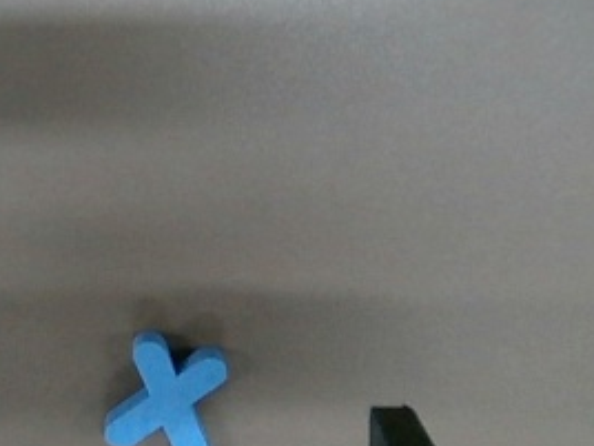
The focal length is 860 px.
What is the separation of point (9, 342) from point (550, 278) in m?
0.152

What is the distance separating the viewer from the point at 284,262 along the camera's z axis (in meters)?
0.242

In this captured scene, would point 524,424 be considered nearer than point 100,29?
No

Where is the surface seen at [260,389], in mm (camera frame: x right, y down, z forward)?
(-11, 46, 250)

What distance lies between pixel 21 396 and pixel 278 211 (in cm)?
8.9

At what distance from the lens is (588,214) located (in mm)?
251

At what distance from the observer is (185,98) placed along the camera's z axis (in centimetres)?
22.6

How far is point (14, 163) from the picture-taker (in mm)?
224

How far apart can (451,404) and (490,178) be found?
0.216 ft

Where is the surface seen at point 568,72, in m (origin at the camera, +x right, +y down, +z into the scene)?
(0.072, -0.041, 0.239)

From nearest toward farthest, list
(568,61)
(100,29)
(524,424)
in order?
(100,29), (568,61), (524,424)

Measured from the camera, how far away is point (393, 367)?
25.4cm

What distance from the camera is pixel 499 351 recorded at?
0.257 m

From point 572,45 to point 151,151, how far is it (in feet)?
0.383

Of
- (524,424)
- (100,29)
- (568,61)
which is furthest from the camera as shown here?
(524,424)

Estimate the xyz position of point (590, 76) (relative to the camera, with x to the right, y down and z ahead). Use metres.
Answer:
(0.078, -0.040, 0.241)

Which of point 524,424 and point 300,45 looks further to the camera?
point 524,424

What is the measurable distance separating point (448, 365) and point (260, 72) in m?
0.099

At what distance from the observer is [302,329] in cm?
24.7

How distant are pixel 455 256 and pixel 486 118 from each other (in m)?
0.039

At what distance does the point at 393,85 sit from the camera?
9.19 inches

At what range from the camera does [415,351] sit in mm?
254
